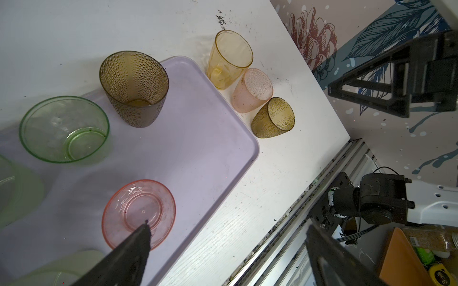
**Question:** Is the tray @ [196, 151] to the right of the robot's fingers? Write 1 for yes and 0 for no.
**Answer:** 0

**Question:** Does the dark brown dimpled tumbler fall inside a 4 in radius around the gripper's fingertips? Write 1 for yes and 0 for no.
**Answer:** 0

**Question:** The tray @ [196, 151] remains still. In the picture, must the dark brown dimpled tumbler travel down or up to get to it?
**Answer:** down

